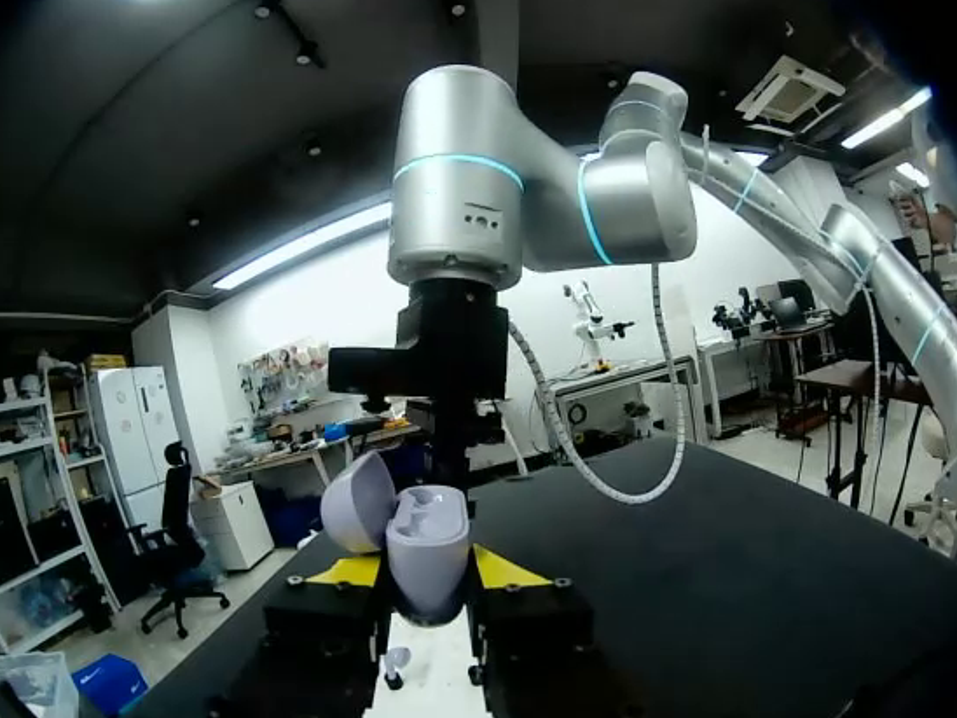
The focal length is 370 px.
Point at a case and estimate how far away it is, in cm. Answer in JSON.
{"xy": [426, 558], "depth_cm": 9.7}
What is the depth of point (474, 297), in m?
0.225
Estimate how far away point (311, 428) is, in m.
3.319
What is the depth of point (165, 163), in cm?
184.0
